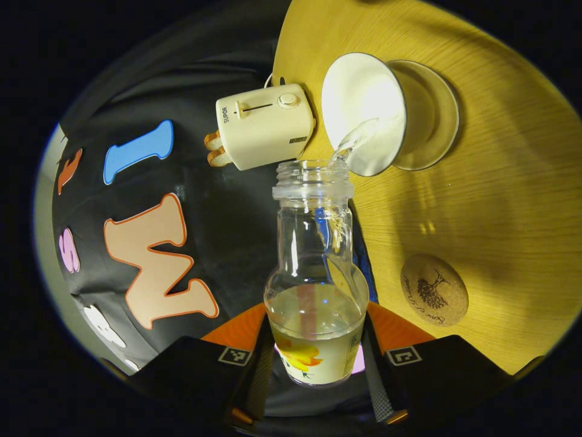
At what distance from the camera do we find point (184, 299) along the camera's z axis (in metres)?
0.465

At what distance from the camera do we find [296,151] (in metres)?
0.453

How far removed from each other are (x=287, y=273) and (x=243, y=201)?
19.52 inches

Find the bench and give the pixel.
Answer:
[513, 182]

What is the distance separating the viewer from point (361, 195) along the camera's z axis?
269 mm

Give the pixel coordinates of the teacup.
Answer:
[363, 111]

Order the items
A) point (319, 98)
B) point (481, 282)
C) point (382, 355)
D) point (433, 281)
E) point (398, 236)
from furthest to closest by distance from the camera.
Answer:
point (319, 98), point (398, 236), point (433, 281), point (481, 282), point (382, 355)

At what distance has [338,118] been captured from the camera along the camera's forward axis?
0.149 m

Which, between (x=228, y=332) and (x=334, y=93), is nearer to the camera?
(x=228, y=332)

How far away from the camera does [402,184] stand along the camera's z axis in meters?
0.170

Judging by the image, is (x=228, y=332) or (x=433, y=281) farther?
(x=433, y=281)

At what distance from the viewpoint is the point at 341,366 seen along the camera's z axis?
90 mm

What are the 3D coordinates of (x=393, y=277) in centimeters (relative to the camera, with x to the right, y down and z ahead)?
(14.6, 9.8, 24.2)

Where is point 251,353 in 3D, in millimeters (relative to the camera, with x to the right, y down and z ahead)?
(-23, 73, 71)

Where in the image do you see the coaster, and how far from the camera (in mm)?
(434, 290), 156 mm

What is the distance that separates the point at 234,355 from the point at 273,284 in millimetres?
50

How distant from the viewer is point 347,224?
95mm

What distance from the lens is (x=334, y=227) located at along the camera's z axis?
91 millimetres

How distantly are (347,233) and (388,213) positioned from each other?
146 mm

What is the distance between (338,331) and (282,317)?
31 millimetres
